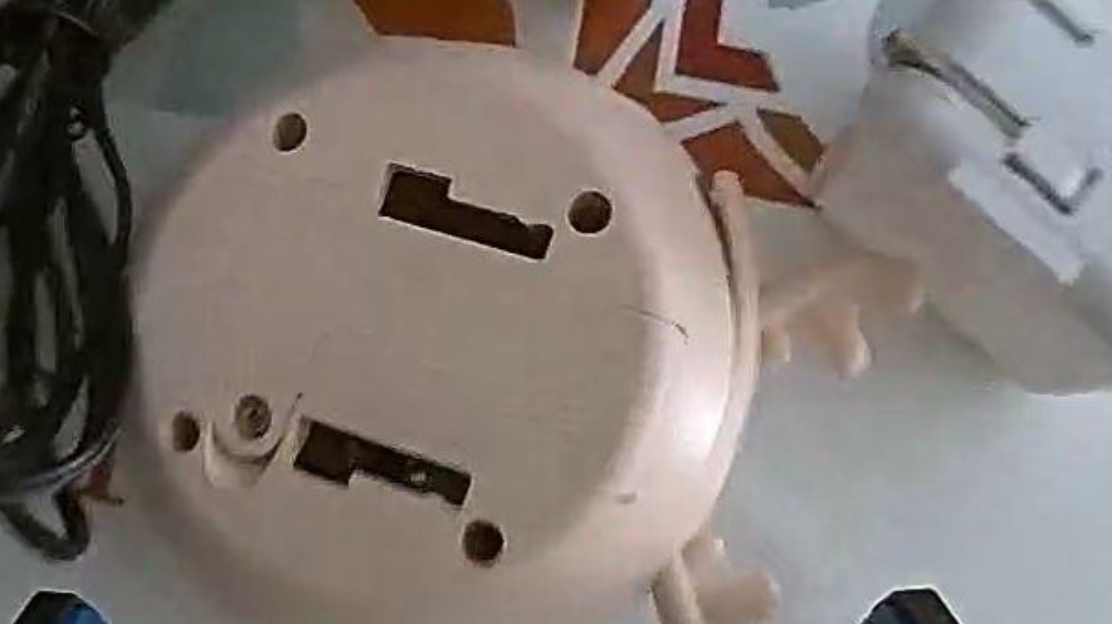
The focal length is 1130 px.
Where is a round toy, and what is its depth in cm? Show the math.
Location: (450, 366)
Edge pixels: (135, 338), (754, 383)
Apparent size = √((754 − 135)² + (383 − 338)²) = 621 px
True size ≈ 6.5 cm
Distance = focal length × true size / apparent size = 1130 × 6.5 / 621 = 11.8 cm
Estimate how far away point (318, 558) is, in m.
0.110
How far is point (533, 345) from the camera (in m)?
0.109
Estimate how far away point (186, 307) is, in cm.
11.7
